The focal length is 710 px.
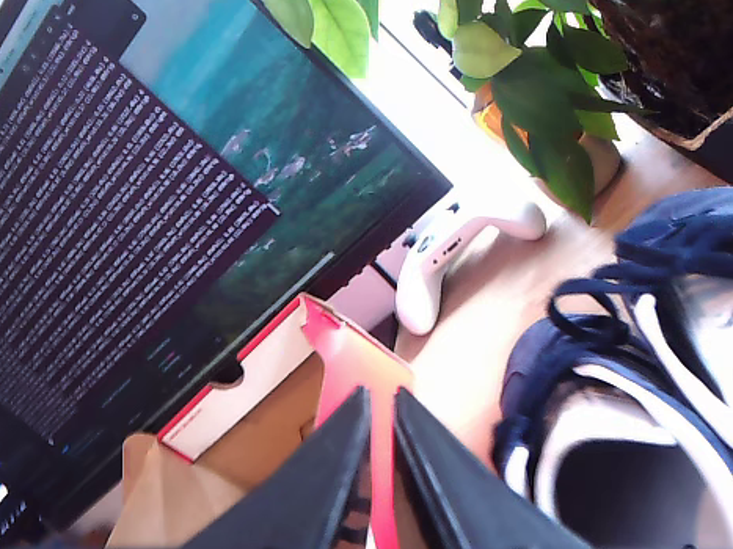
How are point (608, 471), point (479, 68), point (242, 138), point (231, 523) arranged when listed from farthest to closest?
1. point (242, 138)
2. point (479, 68)
3. point (608, 471)
4. point (231, 523)

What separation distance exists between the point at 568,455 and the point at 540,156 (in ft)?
0.998

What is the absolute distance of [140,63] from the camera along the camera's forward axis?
466 millimetres

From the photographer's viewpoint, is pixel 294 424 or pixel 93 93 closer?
pixel 93 93

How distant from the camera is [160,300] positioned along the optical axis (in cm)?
55.6

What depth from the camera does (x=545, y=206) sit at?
1.918 feet

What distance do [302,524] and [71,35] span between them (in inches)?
18.26

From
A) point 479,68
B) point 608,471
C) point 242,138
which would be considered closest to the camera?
point 608,471

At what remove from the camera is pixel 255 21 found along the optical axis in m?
0.437

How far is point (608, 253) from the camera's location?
18.67 inches

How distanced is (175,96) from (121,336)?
8.43 inches

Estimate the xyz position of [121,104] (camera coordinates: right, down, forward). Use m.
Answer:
(-0.166, -0.116, 0.483)

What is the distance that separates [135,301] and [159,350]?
47 millimetres

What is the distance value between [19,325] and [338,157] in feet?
1.064

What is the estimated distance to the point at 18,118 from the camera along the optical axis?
0.505 meters

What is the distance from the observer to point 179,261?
1.752ft

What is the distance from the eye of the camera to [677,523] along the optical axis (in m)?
0.238

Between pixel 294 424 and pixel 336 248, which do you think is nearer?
pixel 336 248

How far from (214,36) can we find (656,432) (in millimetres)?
350

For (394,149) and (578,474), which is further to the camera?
(394,149)

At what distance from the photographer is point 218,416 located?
586 mm

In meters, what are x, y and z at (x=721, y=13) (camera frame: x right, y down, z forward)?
(0.221, -0.164, 0.444)

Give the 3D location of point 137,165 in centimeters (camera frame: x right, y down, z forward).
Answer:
(-16.1, -7.7, 50.3)
